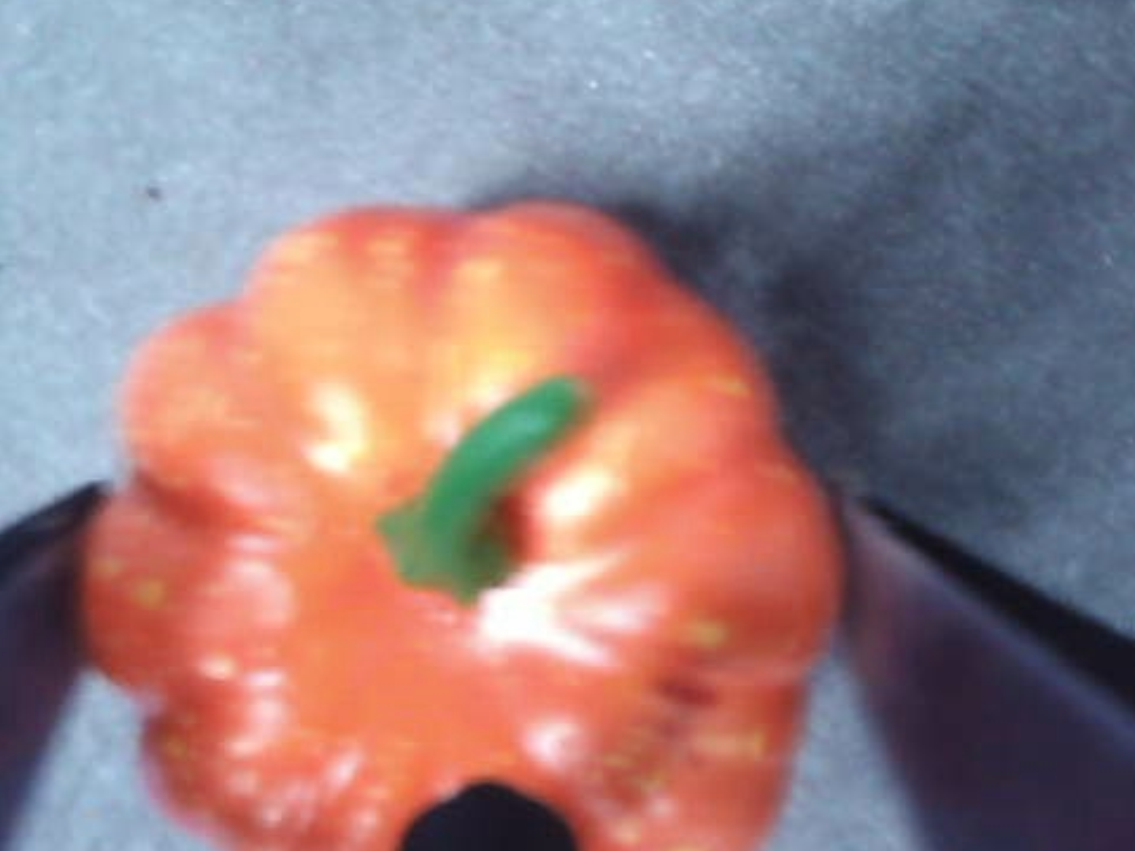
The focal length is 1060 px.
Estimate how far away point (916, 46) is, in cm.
14.5
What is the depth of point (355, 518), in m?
0.097
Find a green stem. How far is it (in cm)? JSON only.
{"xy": [443, 542], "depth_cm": 8.8}
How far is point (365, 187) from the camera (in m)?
0.158
